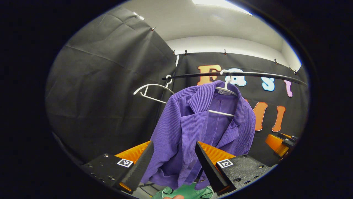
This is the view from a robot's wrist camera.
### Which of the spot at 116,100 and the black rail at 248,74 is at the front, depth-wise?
The black rail at 248,74

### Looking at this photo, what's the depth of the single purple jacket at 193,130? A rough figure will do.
0.23m

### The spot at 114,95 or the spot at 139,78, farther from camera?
The spot at 139,78

